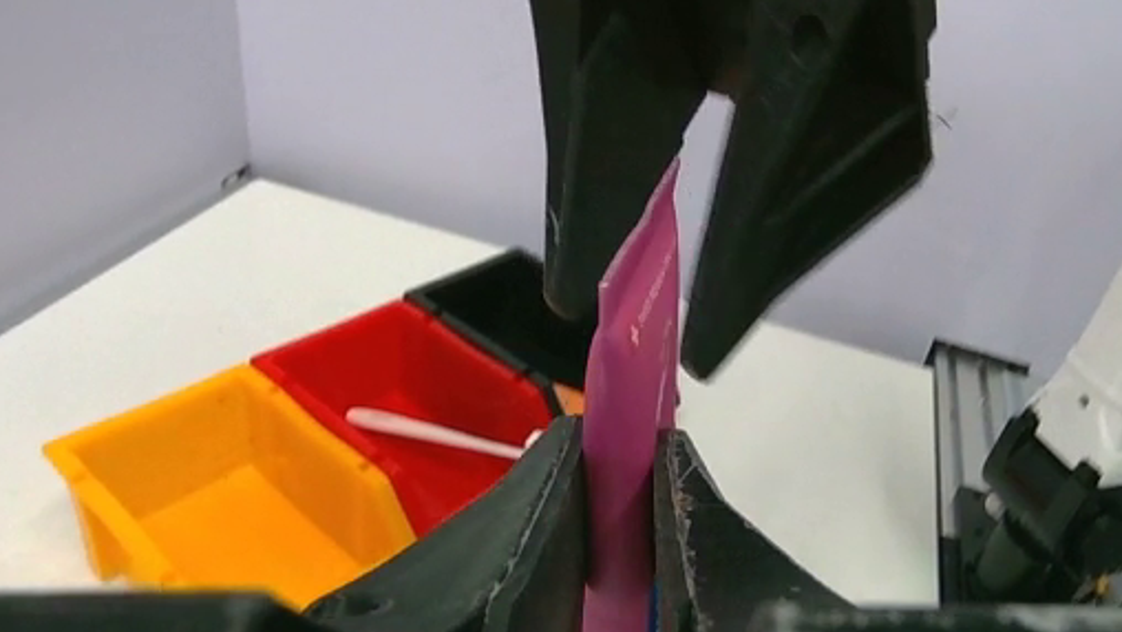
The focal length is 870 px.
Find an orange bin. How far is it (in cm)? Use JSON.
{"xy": [215, 487], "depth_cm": 55.1}
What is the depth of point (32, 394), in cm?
59.3
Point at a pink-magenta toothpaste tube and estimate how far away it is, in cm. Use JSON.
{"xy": [632, 378], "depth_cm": 12.6}
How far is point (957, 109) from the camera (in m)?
0.72
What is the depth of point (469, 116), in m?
0.83
